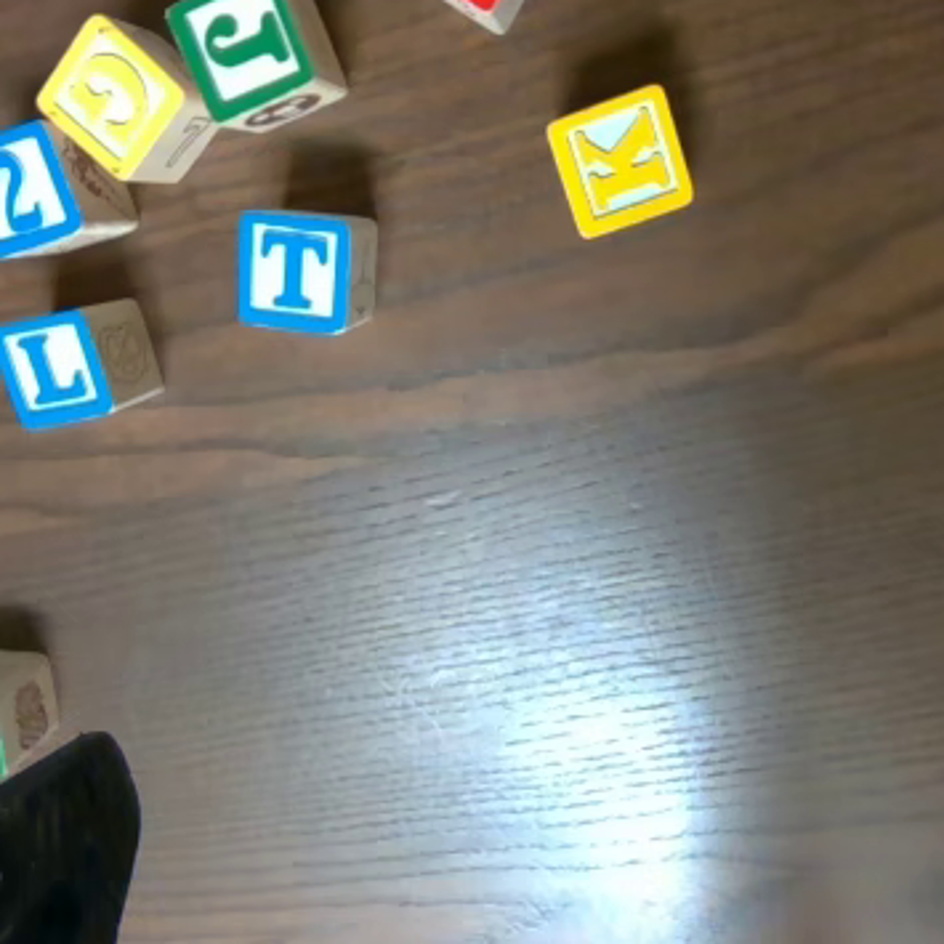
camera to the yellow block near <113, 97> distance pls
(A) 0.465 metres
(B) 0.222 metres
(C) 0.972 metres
B

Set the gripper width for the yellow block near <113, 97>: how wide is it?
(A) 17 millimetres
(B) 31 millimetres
B

